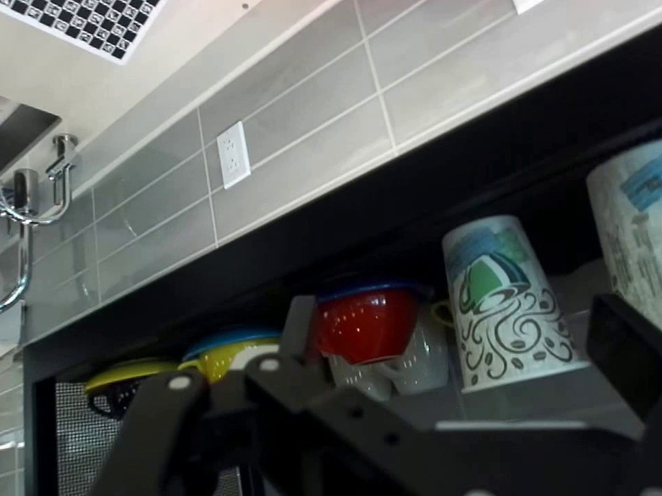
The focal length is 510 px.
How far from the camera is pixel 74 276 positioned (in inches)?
45.71

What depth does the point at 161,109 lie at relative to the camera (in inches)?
42.13

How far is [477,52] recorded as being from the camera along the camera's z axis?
66.2cm

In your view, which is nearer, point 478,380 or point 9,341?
point 478,380

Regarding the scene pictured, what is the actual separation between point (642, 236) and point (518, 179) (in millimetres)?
74

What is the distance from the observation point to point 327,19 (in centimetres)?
84.0

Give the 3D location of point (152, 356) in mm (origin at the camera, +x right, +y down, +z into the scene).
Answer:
(-188, 115, 548)

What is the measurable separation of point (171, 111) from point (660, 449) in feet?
3.573

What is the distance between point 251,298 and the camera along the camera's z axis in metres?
0.417

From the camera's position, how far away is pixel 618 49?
265 millimetres

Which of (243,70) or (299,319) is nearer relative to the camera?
(299,319)

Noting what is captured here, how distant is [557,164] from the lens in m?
0.290

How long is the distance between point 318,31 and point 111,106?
1.710ft

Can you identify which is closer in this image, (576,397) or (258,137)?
(576,397)

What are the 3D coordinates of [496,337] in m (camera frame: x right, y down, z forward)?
(0.105, 0.057, 0.316)

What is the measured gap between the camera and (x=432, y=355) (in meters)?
0.596

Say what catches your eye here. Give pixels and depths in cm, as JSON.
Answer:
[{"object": "smaller-looking cup", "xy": [511, 304], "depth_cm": 31.9}, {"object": "red cup", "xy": [367, 323], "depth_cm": 41.0}]

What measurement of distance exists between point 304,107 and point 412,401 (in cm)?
49.3
